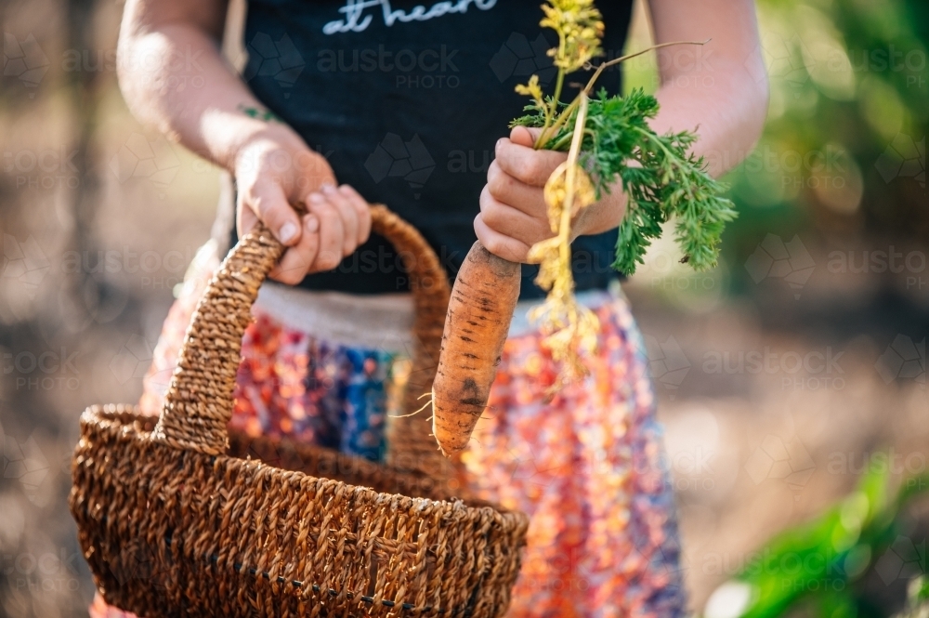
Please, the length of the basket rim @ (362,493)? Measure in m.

0.317 m

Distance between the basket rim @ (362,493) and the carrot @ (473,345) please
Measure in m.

0.122 m

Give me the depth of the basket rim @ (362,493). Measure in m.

0.758 m

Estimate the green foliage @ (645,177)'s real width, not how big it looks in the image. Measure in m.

0.088 m

